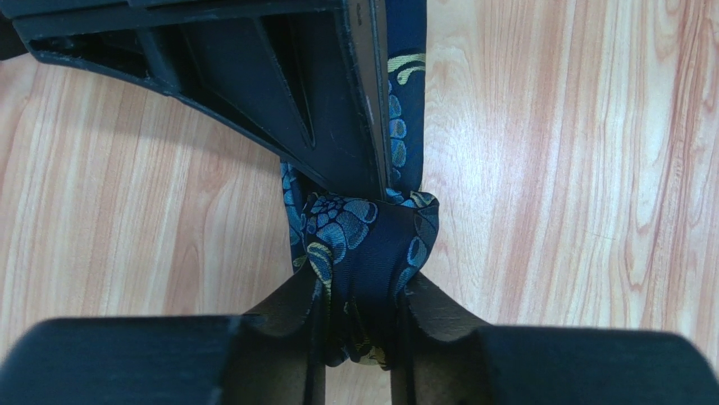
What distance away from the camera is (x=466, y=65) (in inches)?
6.31

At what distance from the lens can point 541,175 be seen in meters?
0.158

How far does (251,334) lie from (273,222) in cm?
12.1

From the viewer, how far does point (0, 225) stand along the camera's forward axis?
0.523ft

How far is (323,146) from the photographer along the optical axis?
0.397 ft

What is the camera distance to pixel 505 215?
0.158m

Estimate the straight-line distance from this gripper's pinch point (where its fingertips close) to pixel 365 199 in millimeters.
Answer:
27

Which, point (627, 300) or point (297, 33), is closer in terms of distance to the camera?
point (297, 33)

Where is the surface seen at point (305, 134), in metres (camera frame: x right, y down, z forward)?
(-0.019, -0.023, 0.118)

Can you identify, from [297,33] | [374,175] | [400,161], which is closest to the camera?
[297,33]

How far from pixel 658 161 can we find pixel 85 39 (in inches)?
8.67

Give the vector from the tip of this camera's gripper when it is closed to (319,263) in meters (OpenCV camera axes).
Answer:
(-0.013, -0.002, -0.041)

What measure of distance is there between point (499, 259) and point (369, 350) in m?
0.075

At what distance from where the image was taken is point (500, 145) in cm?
15.9

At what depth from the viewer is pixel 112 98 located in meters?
0.161

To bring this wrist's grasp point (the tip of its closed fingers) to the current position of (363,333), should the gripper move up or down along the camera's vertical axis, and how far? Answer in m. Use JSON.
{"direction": "down", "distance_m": 0.019}

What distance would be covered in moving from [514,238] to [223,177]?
0.425 feet

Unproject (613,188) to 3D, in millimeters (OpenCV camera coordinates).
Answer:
(109, -8, 157)

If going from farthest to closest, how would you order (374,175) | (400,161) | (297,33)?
(400,161)
(374,175)
(297,33)

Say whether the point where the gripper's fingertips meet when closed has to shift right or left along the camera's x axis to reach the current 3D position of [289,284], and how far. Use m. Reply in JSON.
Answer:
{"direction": "left", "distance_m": 0.020}

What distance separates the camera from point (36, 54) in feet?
0.343

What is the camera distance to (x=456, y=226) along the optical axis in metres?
0.158

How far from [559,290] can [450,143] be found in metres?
0.079

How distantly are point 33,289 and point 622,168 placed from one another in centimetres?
26.3

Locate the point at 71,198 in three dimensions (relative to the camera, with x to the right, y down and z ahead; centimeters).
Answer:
(-13.0, -0.3, 16.0)

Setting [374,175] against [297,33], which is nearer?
[297,33]

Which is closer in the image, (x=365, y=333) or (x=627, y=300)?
(x=365, y=333)
